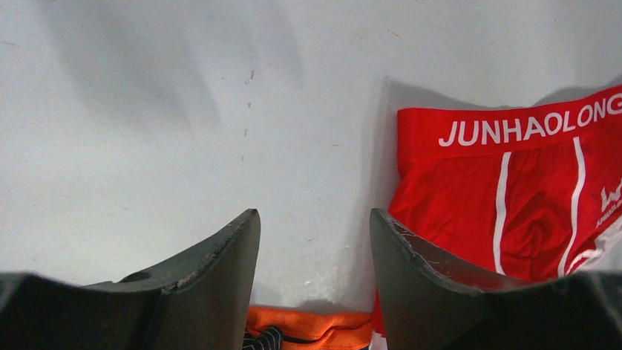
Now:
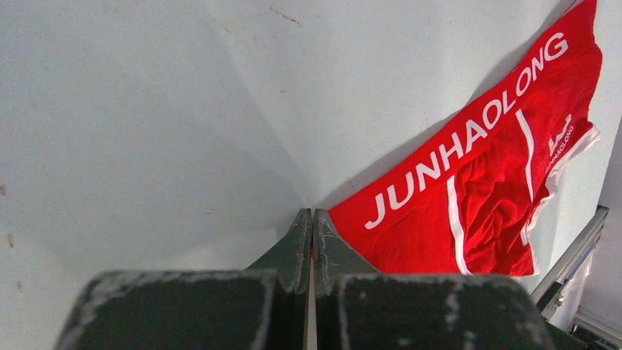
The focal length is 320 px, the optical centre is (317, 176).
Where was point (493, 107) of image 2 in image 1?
[555, 119]
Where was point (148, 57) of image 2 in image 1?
[323, 53]
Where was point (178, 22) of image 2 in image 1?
[340, 36]
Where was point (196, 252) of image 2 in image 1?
[325, 172]
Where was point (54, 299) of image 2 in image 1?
[256, 176]
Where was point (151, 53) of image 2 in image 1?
[324, 51]
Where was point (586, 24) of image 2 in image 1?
out of view
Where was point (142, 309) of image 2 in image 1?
on the gripper
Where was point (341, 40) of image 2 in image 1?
[428, 53]
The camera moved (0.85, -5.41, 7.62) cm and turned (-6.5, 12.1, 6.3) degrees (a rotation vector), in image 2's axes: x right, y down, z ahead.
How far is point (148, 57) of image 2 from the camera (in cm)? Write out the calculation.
Same point in image 1: (323, 53)
Lens distortion: small
Corrected for the turn = (323, 53) rotated by (6.5, -12.1, -6.3) degrees = (236, 10)
Shift in x = 236 - 148 = 88 px
Pixels from centre = 236 - 317 = -81 px
Depth = (focal length * move right - pixels from centre * move ahead) / shift = (320 * 0.85 - (-81) * 7.62) / 88 = (272 - (-617.22)) / 88 = 889.22 / 88 = 10.1 cm
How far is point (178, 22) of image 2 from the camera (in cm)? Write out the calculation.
Same point in image 1: (340, 36)
Lens distortion: small
Corrected for the turn = (340, 36) rotated by (6.5, -12.1, -6.3) degrees = (253, -10)
Shift in x = 253 - 178 = 75 px
Pixels from centre = 253 - 317 = -64 px
Depth = (focal length * move right - pixels from centre * move ahead) / shift = (320 * 0.85 - (-64) * 7.62) / 75 = (272 - (-487.68)) / 75 = 759.68 / 75 = 10.1 cm
